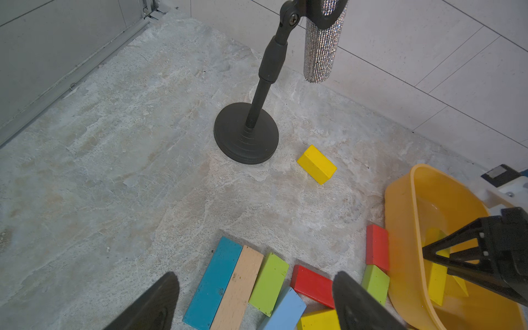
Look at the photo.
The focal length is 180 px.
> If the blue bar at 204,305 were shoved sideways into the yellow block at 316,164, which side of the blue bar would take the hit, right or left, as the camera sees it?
right
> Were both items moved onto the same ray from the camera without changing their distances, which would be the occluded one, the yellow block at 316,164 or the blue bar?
the yellow block
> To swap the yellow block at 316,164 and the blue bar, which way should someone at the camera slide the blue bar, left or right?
right
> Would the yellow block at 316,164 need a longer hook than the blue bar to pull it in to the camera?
yes
